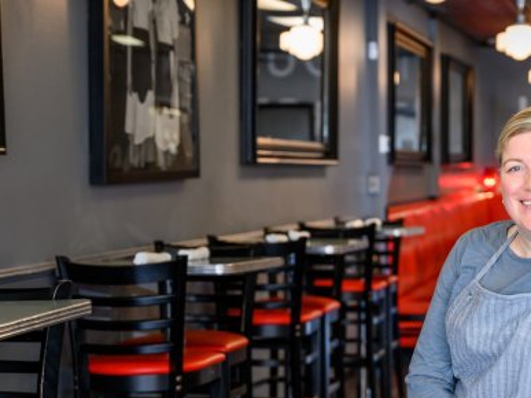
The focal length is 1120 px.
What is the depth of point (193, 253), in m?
4.293
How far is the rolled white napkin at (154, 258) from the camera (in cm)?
413.3
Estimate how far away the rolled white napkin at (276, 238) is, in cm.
550.0
